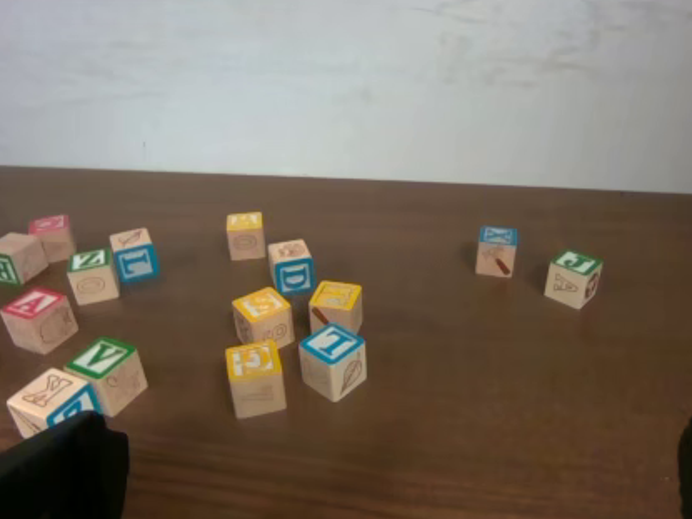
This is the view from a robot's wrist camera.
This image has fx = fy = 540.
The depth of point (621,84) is 53.2 cm.
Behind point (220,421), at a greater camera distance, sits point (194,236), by 20.0 cm.
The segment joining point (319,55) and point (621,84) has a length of 31.3 cm.
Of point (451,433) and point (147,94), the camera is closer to point (451,433).
